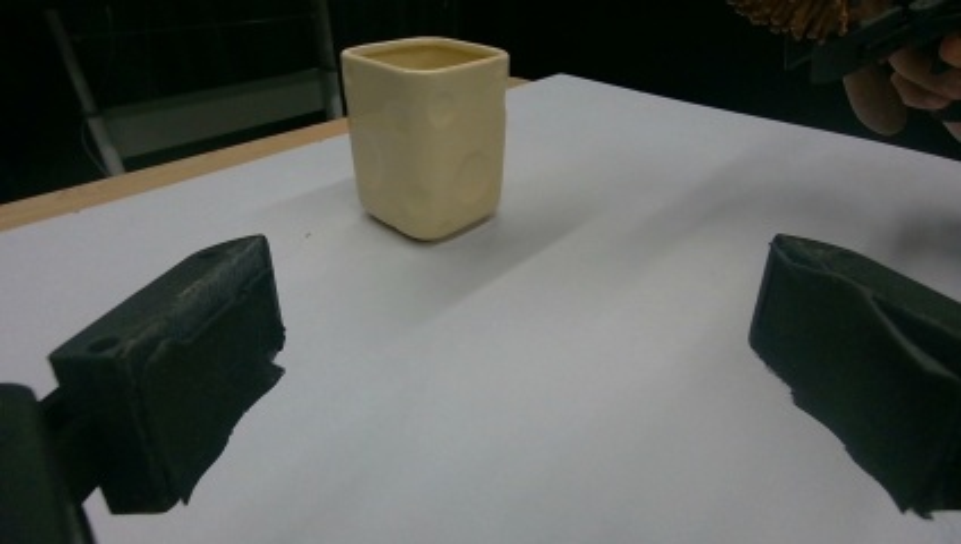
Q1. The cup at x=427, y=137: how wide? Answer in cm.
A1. 9.8cm, roughly.

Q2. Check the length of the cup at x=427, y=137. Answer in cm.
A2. About 14.1cm, I think.

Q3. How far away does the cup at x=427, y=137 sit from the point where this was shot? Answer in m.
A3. That's 0.277m.

